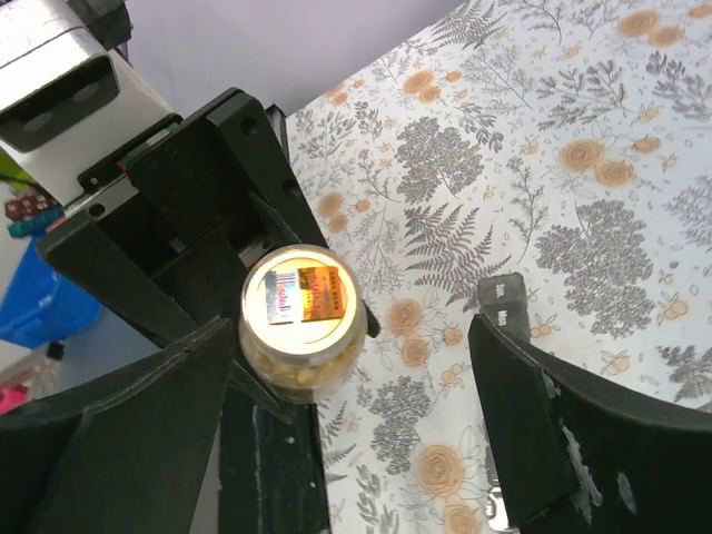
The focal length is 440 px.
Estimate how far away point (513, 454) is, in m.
0.109
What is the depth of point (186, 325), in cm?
18.3
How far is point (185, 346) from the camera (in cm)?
11.3
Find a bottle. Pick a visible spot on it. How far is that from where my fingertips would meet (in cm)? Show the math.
Where the fingertips would meet: pixel (352, 328), depth ≈ 14.9 cm
Bottle: pixel (303, 328), depth ≈ 13.8 cm
Forward = object depth − fingertip depth = 13.8 − 14.9 = -1.1 cm
Right of the fingertips ≈ -1.5 cm
Down from the fingertips ≈ -0.1 cm
Straight-line distance = √(forward² + right² + down²) = √((-1.1)² + (-1.5)² + (-0.1)²) = 1.9 cm
